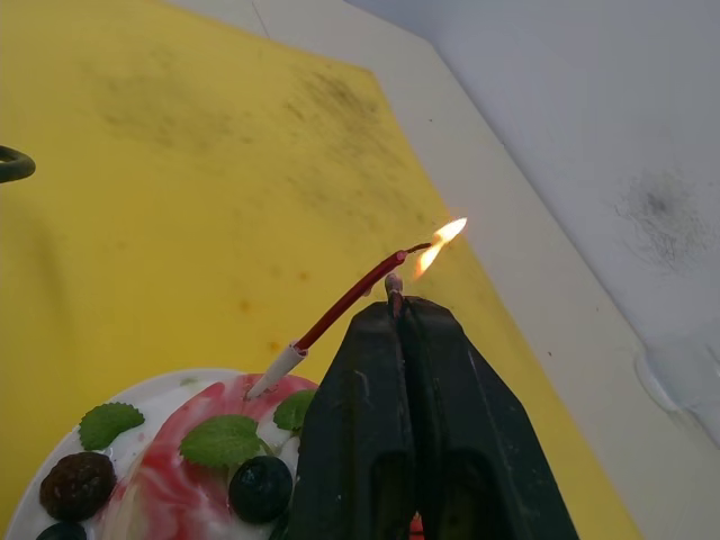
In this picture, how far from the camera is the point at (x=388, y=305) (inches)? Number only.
3.7

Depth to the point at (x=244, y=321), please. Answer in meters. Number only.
0.231

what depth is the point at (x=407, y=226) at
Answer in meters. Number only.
0.373

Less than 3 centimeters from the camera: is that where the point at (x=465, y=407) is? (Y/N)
N

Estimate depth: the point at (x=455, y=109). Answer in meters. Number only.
0.676

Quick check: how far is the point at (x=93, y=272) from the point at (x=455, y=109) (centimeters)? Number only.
59.9

